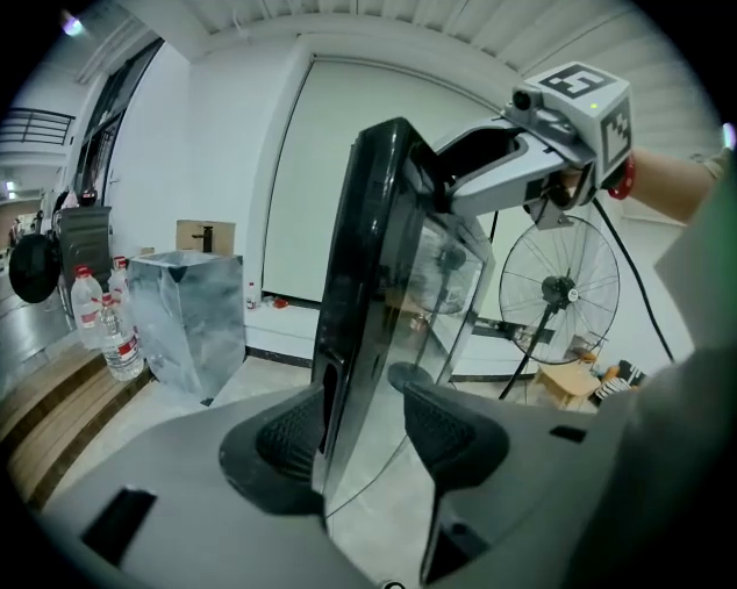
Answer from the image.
Of the spot at (217, 265) and the spot at (274, 242), nearest the camera position is the spot at (217, 265).
Along the camera's viewing axis, the spot at (316, 201) is 1.13 m out.
From the lens, the spot at (231, 387) is about 0.93 m away.
Of the spot at (277, 205) and the spot at (496, 270), the camera is closer to the spot at (277, 205).
The spot at (344, 279) has a depth from the camera of 0.09 m.
